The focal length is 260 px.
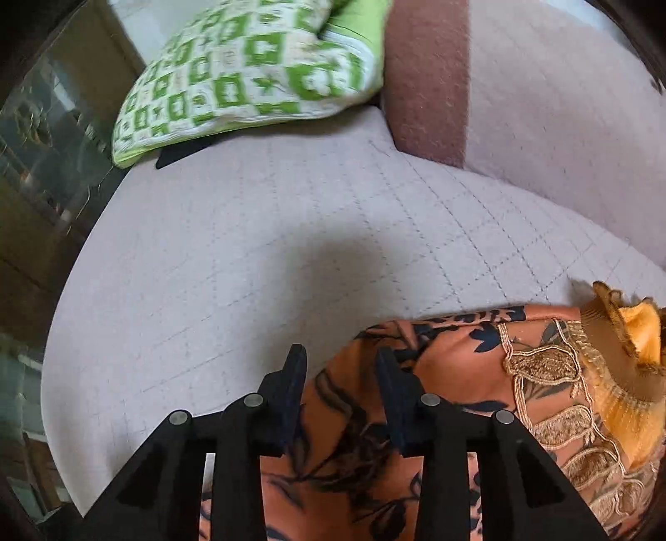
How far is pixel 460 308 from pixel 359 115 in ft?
0.816

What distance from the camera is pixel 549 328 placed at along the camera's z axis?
0.381ft

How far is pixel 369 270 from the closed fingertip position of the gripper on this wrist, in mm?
70

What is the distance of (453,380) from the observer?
11.7 centimetres

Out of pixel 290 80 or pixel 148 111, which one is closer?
pixel 290 80

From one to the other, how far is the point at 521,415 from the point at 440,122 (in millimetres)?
239

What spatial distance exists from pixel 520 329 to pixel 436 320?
5.4cm

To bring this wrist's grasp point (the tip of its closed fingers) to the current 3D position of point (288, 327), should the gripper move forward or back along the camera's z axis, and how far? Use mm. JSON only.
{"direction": "forward", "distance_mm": 41}

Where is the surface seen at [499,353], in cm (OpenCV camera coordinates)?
(9.0, 3.9, 11.9)

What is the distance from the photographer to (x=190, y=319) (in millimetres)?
188

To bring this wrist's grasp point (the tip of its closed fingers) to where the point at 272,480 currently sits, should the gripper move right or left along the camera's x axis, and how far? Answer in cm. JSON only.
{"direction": "left", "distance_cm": 3.6}

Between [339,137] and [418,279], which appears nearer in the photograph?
[418,279]

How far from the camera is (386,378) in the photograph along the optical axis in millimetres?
90

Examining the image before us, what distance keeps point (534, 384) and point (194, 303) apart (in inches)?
9.96

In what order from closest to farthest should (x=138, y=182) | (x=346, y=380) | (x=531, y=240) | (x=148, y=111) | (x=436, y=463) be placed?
1. (x=436, y=463)
2. (x=346, y=380)
3. (x=531, y=240)
4. (x=148, y=111)
5. (x=138, y=182)

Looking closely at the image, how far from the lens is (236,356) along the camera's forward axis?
0.550ft

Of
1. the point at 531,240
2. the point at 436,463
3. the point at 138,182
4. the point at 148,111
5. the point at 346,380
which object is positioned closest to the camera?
the point at 436,463

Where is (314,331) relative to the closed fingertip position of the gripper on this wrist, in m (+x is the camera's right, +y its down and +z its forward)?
(-0.015, -0.005, 0.037)

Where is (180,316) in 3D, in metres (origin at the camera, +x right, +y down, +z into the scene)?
(-0.135, 0.029, 0.191)

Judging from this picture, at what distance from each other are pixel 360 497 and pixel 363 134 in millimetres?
308

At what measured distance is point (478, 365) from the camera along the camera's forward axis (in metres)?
0.118

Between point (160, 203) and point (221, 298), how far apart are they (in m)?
0.202

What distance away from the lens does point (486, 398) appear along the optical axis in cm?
11.0

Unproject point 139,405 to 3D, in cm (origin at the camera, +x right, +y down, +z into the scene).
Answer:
(-18.1, 11.2, 16.4)

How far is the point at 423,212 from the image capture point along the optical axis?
19.0cm

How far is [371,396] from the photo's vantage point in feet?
0.399

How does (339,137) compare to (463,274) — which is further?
(339,137)
